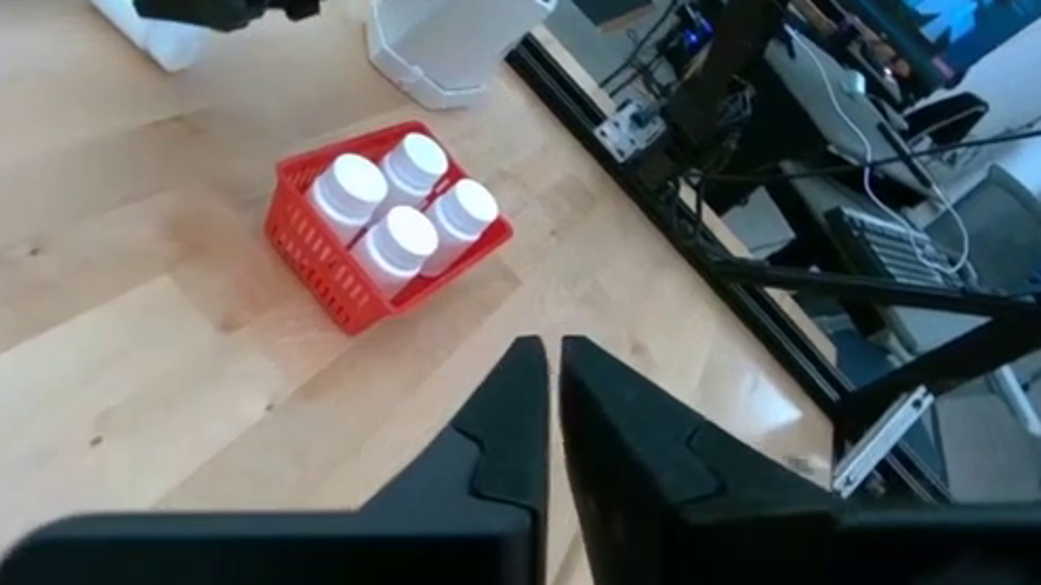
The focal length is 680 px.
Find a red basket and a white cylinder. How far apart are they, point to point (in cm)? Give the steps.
Red basket: at (322, 264), depth ~ 40.4 cm
White cylinder: at (392, 251), depth ~ 39.7 cm
Gap in the image plane ~ 4.3 cm
Depth gap = 40.4 - 39.7 = 0.7 cm
Straight-line distance = sqrt(gap in the image plane**2 + depth gap**2) = sqrt(4.3**2 + 0.7**2) = 4.4 cm
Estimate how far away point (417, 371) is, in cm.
44.4
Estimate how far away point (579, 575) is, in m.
0.43
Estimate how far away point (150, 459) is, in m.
0.31
